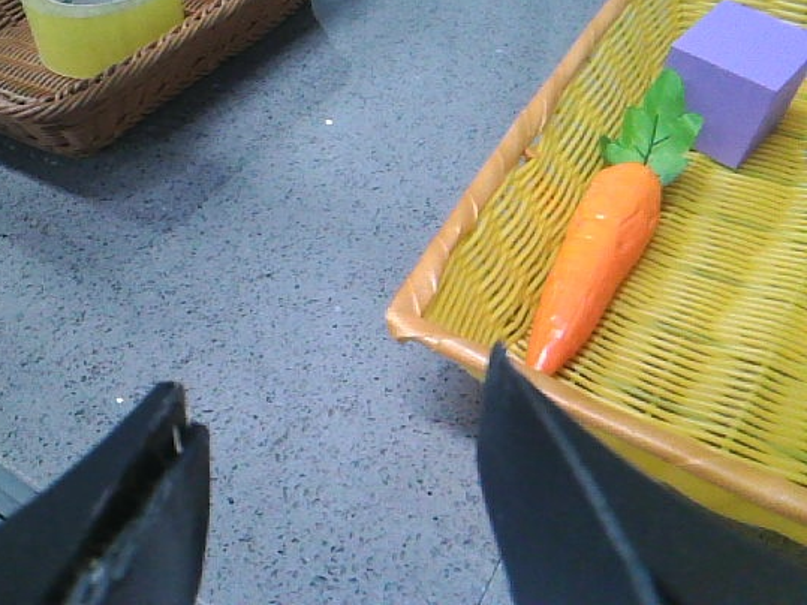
how far is the purple block off the gripper line vertically in the hand cam
Use mm. A rough figure will do. Number only. Use signs: + is down.
=> -6
You're trying to reach the orange toy carrot. Move left or right?
=> right
Along the approach direction, how far is the orange toy carrot past the fingertips? Use mm. A rough figure will do. Number only.
=> 219
Looking at the image, how far left or right of the fingertips is the purple block? Use mm. A rough figure will do. Number only. Positive means right.
=> +214
